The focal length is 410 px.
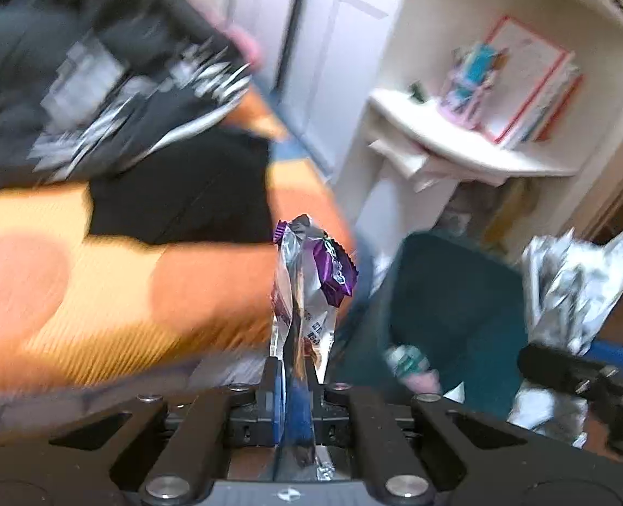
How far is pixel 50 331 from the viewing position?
0.35m

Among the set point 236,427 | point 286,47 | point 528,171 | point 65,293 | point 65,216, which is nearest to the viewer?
point 236,427

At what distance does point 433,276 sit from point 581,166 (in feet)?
2.48

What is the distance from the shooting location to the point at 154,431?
81mm

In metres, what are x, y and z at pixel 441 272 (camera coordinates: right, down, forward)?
(0.171, 0.024, 0.517)

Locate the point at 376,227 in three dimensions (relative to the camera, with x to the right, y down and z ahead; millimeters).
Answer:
(165, -65, 1034)

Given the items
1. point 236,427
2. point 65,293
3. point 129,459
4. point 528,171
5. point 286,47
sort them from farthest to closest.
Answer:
point 286,47, point 528,171, point 65,293, point 236,427, point 129,459

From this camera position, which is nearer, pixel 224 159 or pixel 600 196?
pixel 224 159

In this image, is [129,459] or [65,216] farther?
[65,216]

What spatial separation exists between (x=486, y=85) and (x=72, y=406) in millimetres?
903

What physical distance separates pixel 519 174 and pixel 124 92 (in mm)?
778

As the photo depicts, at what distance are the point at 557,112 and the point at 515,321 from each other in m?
0.72

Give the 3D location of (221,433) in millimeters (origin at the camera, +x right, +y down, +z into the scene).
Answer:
(-19, 38, 78)

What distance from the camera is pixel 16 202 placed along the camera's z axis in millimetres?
427

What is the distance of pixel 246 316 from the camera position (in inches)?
17.52

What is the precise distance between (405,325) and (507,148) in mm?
517

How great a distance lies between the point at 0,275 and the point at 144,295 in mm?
177

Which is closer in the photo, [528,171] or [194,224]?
[194,224]

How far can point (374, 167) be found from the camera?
38.74 inches

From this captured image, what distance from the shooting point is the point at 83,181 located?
18.44 inches

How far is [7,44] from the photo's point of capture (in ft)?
1.25

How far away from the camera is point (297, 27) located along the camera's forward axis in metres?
1.16

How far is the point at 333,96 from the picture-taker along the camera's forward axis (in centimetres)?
107.2
